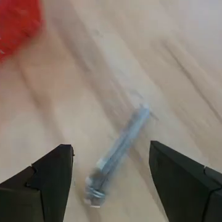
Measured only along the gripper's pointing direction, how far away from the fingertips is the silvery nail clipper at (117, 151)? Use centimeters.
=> Close to 3.4 centimeters.
